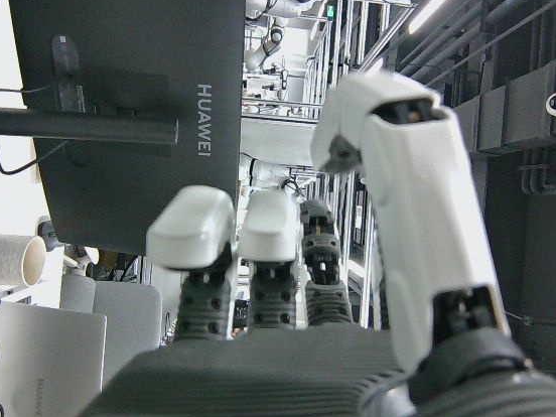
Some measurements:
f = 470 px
Is a monitor visible? True or false?
True.
Can you measure pixel 187,329 to pixel 150,51? Report lengths in m. Round it.
Approx. 0.55 m.
